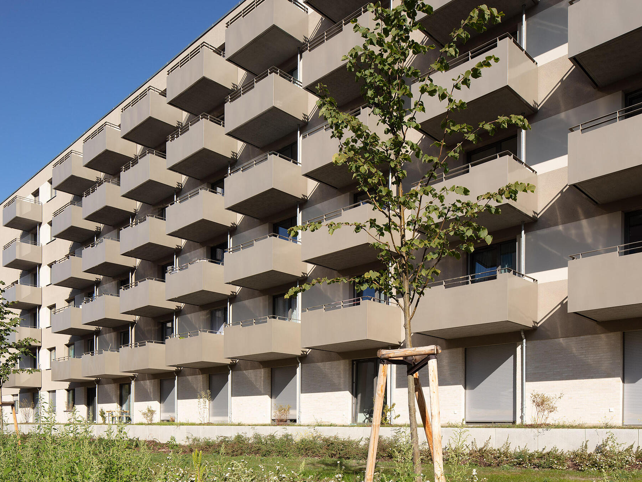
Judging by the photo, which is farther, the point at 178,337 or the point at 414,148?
the point at 178,337

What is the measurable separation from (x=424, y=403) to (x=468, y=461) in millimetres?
6239

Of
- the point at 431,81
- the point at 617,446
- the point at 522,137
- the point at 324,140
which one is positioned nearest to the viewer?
the point at 431,81

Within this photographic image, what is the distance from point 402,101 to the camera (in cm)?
986

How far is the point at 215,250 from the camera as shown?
3262cm

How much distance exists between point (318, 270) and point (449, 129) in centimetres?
1676

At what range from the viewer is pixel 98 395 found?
130 ft

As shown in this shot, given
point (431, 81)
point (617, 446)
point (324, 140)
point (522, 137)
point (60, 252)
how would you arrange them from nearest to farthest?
point (431, 81), point (617, 446), point (522, 137), point (324, 140), point (60, 252)

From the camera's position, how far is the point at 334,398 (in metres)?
24.3

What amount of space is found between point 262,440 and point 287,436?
927 millimetres

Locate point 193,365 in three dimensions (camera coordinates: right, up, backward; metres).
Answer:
(-6.11, -5.93, -30.14)

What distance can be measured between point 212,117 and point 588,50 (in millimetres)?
19280

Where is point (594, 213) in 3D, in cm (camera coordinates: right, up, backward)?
(777, 78, -1822)

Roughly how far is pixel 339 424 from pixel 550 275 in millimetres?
9492

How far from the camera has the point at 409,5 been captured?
9458 millimetres

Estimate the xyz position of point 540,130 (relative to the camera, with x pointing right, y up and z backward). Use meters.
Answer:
(6.78, 3.40, -19.77)

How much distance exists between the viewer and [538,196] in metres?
19.5

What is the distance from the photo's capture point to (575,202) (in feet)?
61.2

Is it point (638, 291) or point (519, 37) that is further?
point (519, 37)

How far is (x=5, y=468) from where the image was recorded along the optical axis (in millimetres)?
9043

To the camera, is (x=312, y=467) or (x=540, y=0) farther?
(x=540, y=0)

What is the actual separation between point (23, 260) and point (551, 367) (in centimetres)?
4264

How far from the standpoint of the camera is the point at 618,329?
1716cm
